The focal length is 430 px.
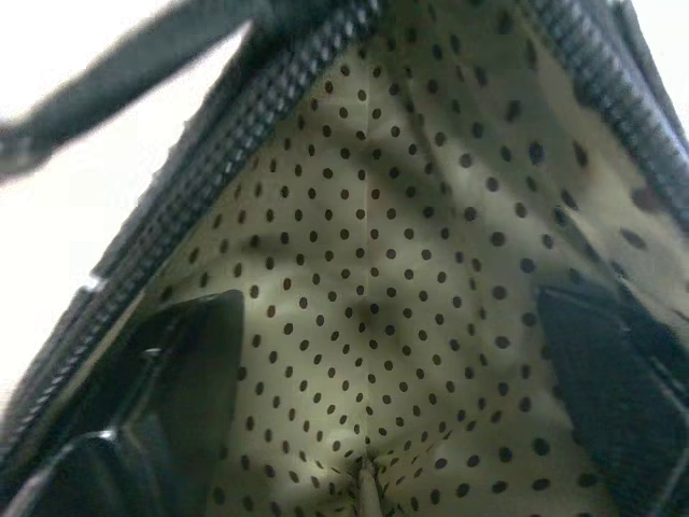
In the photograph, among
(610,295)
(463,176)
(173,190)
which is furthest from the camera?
(463,176)

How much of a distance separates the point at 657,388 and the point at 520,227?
4.4 centimetres

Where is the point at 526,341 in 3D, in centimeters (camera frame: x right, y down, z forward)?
(4.3, 1.9, 9.7)

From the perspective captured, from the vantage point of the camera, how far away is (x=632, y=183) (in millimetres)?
59

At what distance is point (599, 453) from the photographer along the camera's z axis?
72mm

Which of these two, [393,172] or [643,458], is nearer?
[643,458]

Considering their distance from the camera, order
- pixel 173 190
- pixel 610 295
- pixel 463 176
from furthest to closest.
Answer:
1. pixel 463 176
2. pixel 610 295
3. pixel 173 190

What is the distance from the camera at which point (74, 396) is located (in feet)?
0.19

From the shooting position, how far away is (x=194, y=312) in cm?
7.3

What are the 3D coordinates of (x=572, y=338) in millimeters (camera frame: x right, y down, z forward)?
(45, 16, 82)

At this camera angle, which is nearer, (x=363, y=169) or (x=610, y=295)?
(x=610, y=295)

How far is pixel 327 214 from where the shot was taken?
0.14 m

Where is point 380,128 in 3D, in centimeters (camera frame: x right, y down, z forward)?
(1.2, -3.8, 12.6)

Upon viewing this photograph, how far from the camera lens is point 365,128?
0.418ft

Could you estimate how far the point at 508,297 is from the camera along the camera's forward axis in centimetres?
10.2

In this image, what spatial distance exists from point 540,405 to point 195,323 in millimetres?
72

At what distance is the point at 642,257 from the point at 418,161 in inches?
2.68

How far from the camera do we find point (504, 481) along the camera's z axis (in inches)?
3.79

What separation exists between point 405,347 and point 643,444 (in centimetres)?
8.4

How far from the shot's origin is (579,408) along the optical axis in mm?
78

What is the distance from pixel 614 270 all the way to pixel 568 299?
0.01 meters

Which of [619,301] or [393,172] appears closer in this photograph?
[619,301]
